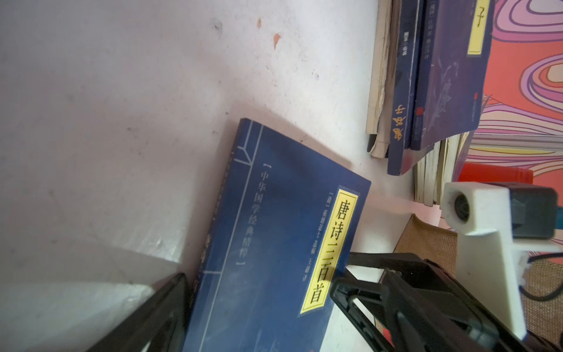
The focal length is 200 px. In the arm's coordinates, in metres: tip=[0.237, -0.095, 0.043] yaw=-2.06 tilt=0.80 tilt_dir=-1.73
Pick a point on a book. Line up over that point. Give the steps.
Book: pixel (274, 243)
Going straight down, the gripper lands at: (251, 258)
Offset right in the picture ≈ 0.016 m
Offset up in the picture ≈ 0.003 m
Picture right, in the arm's axes = (cos(yaw), sin(yaw)) = (cos(-2.06), sin(-2.06)) = (-0.470, -0.883)
Picture up, in the arm's axes = (-sin(yaw), cos(yaw)) = (0.883, -0.470)
Move = offset right · picture right + offset up · picture up = 0.016 · (-0.470, -0.883) + 0.003 · (0.883, -0.470) = (-0.005, -0.016) m
Target = tip + move = (0.237, -0.095) + (-0.005, -0.016) = (0.232, -0.111) m
Length of the move = √((-0.005)² + (-0.016)²) = 0.017 m
Lined up before moving (within 0.02 m)? 0.017 < 0.02, so yes
